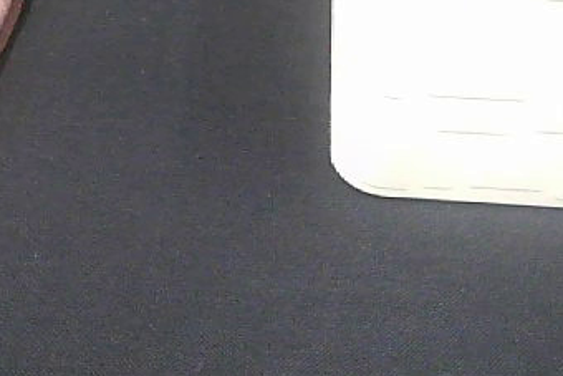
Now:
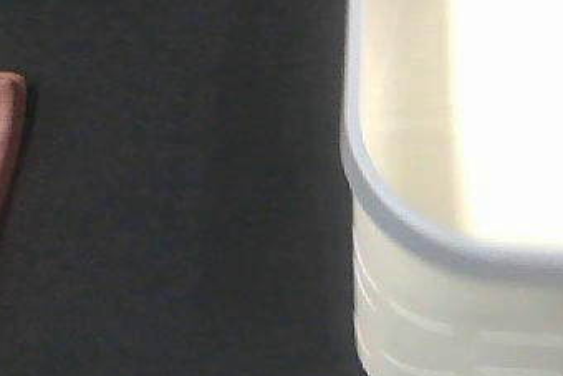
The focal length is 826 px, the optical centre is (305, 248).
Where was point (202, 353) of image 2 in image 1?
[187, 162]
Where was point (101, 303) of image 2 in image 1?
[92, 124]
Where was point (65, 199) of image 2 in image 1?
[60, 51]
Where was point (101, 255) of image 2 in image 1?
[93, 91]
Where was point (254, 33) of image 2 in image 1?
out of view
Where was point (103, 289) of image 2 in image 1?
[94, 114]
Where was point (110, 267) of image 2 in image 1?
[101, 99]
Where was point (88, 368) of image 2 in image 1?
[78, 169]
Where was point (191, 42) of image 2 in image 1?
out of view
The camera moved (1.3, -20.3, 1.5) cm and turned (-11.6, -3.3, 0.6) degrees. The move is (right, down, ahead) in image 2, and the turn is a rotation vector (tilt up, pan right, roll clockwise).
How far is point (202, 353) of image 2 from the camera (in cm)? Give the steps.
Match in image 1: (187, 162)
Lens distortion: small
Corrected for the turn = (187, 162) rotated by (11.6, 3.3, -0.6) degrees = (230, -11)
Shift in y = -11 − 353 = -364 px
Pixels from centre = -11 − 248 = -259 px
Depth = (focal length × move down − pixels from centre × move ahead) / shift = (826 × (-20.3) − (-259) × 1.5) / (-364) = (-16767.8 − (-388.5)) / (-364) = -16379.3 / (-364) = 45.0 cm
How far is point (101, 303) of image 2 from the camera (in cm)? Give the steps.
Match in image 1: (92, 124)
Lens distortion: small
Corrected for the turn = (92, 124) rotated by (11.6, 3.3, -0.6) degrees = (130, -50)
Shift in y = -50 − 303 = -353 px
Pixels from centre = -50 − 248 = -298 px
Depth = (focal length × move down − pixels from centre × move ahead) / shift = (826 × (-20.3) − (-298) × 1.5) / (-353) = (-16767.8 − (-447)) / (-353) = -16320.8 / (-353) = 46.2 cm
